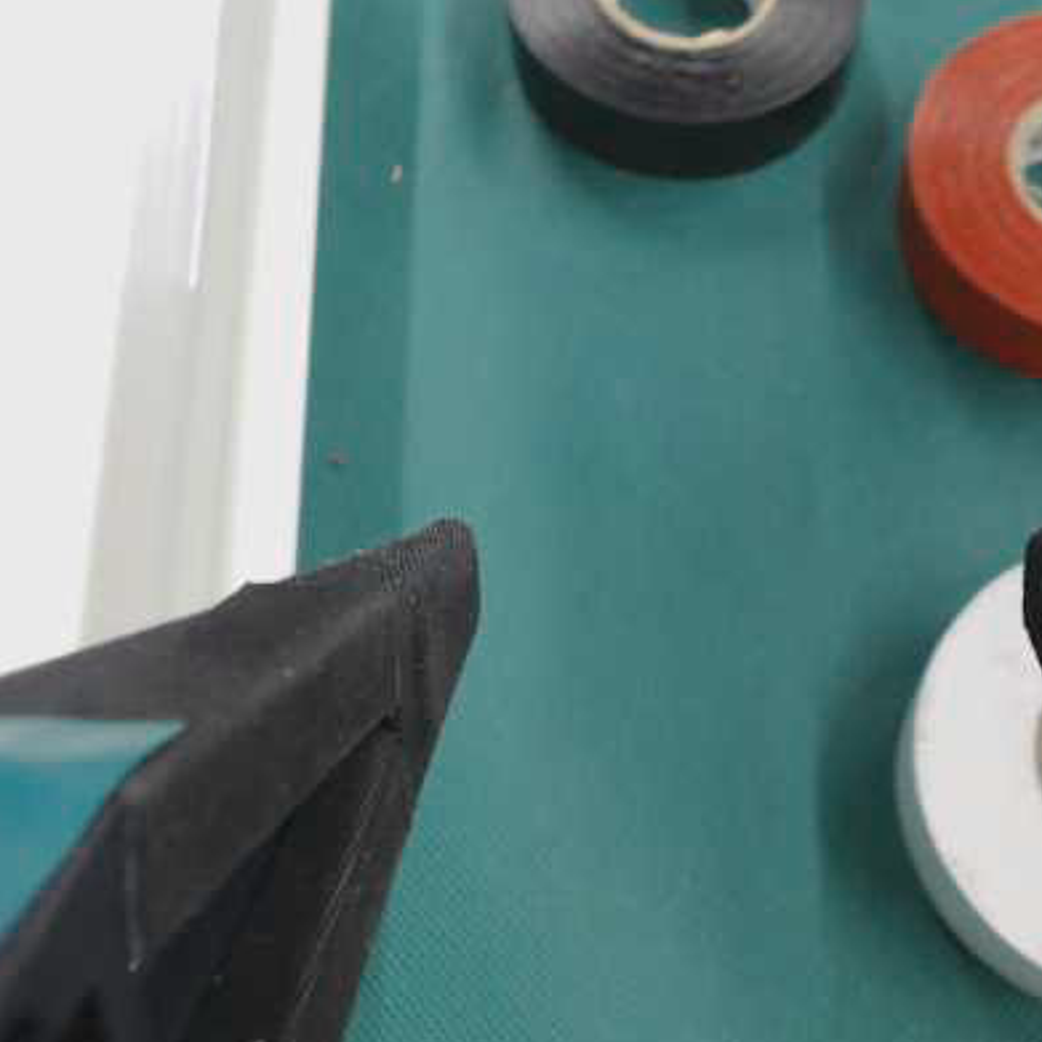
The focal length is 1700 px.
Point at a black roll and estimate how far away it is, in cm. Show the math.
Position in the image: (718, 105)
Endpoints: (513, 21), (859, 21)
Span in pixels = 859 - 513 = 346 px
Real span ~ 6.7 cm
Distance = focal length * real span / span in pixels = 1700 * 6.7 / 346 = 32.9 cm
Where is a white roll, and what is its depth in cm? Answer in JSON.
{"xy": [1006, 859], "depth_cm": 26.1}
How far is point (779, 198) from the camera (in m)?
0.334
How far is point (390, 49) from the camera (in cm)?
34.1
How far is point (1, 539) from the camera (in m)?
0.289
